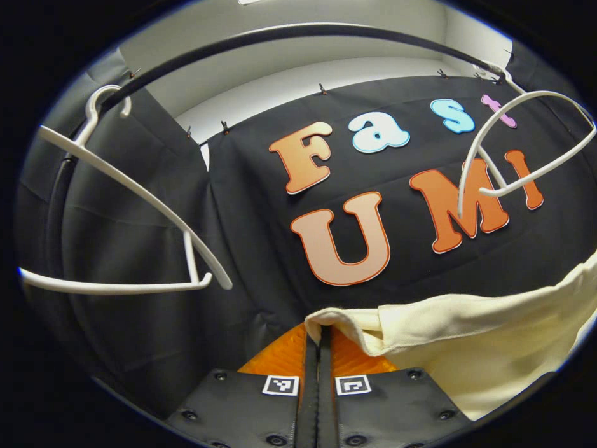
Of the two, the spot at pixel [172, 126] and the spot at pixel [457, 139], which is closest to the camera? the spot at pixel [457, 139]
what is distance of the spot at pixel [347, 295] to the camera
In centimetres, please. 56.4 cm
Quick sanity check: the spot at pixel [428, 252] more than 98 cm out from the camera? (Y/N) N
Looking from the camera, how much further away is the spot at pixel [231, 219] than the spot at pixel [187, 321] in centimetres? 32.0 cm
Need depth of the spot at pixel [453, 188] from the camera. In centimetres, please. 50.4 cm
